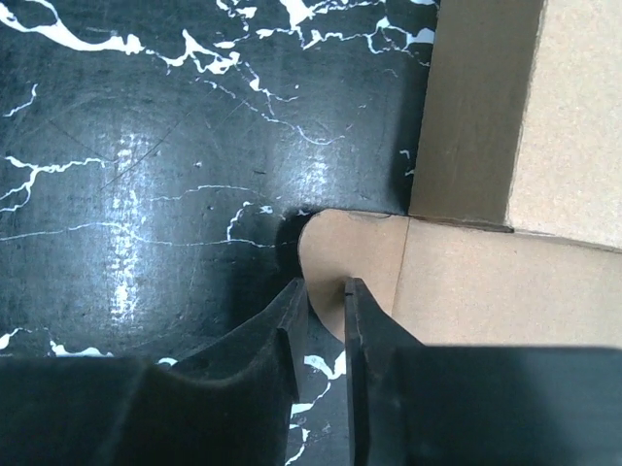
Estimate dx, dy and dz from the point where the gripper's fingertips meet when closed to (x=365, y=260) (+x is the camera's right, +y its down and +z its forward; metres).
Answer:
(0.016, -0.009, 0.010)

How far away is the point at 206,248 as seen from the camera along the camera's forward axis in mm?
155

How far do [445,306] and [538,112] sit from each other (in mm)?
85

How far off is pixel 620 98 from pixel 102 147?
16.2 centimetres

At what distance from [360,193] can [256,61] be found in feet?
0.198

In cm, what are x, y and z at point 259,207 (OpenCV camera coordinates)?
(-1.8, -0.9, 15.6)

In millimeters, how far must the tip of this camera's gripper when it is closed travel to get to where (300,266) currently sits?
12

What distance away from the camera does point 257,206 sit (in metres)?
0.156

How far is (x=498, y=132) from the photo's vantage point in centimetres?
11.9

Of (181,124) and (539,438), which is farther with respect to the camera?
(181,124)

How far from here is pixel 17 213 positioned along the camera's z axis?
0.143m

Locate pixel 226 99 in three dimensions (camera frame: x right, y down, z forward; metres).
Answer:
(-0.029, -0.047, 0.151)

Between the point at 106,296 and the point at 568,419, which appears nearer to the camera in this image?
the point at 568,419

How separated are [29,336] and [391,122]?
14.8cm

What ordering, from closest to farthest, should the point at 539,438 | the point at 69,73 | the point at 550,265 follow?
the point at 539,438
the point at 69,73
the point at 550,265

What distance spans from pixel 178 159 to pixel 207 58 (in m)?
0.036

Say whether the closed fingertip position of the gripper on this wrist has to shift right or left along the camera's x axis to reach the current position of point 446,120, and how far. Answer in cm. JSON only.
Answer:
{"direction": "right", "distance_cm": 4.3}

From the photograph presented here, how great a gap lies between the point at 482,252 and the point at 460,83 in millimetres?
68

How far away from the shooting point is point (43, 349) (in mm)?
149

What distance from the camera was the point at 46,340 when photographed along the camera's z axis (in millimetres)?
149

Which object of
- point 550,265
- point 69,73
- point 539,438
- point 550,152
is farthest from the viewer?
point 550,265

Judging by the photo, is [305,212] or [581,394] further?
[305,212]

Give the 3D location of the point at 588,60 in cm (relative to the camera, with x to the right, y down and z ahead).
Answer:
(7.8, -4.9, 11.2)

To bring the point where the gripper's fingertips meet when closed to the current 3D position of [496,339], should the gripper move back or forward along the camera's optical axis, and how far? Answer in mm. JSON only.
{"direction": "forward", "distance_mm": 22}

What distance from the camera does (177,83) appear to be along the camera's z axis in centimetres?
14.7

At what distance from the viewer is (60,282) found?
148 millimetres

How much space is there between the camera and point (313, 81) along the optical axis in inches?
6.10
